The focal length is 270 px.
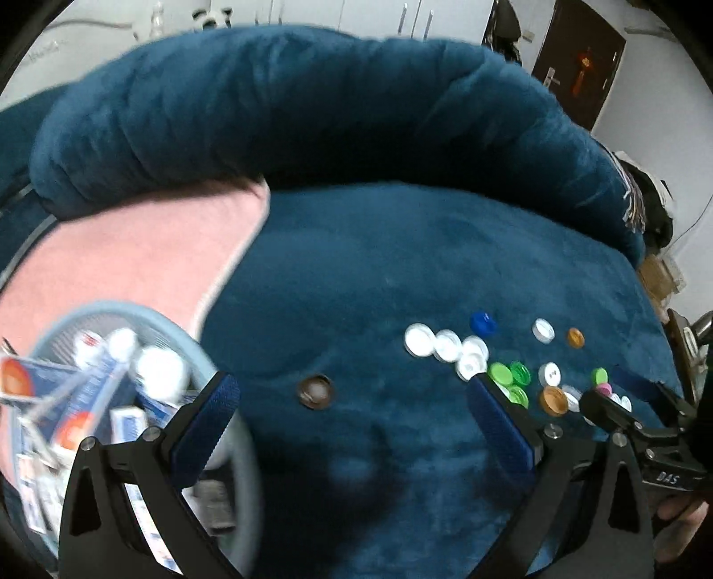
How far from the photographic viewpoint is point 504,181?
47.0cm

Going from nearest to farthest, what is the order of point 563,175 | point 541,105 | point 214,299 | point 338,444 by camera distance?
point 338,444
point 214,299
point 541,105
point 563,175

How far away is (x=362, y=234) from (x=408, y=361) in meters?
0.204

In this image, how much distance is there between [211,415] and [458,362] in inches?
9.08

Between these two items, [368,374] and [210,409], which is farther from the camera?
[368,374]

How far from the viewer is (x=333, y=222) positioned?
0.398 meters

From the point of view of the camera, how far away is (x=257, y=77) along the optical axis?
272mm

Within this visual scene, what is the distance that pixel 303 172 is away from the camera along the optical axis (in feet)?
1.403

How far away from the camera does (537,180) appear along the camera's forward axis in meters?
0.446

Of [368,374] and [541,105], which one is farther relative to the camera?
[541,105]

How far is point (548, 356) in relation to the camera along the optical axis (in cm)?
28.8

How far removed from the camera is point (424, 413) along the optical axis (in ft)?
0.751

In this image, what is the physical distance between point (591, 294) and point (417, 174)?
422 millimetres

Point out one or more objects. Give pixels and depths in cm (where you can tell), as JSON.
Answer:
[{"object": "blue cap", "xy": [484, 321], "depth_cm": 29.3}, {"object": "light blue basket", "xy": [210, 370]}, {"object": "thick blue bolster", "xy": [290, 111], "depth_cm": 30.9}, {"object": "blue plush bed cover", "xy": [357, 267], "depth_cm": 34.4}, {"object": "pink cloth", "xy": [134, 267], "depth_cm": 27.8}, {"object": "lone brown cap", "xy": [315, 390], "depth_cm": 22.3}]

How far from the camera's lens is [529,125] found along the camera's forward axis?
0.364 meters

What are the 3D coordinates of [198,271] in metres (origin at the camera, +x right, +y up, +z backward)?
(-0.190, 0.028, -0.293)

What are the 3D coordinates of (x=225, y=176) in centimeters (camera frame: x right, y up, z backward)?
(-22.7, 20.7, -40.8)

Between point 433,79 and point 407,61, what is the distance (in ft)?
0.167
